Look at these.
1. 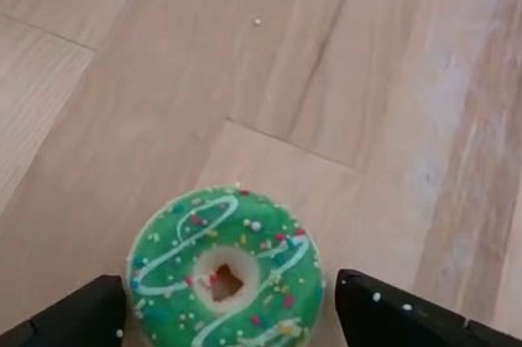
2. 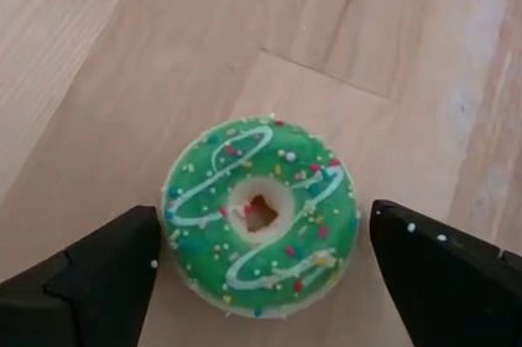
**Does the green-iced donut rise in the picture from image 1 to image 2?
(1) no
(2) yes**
2

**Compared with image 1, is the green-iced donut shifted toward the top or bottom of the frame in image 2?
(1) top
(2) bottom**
1

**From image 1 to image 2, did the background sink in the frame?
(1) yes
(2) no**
2

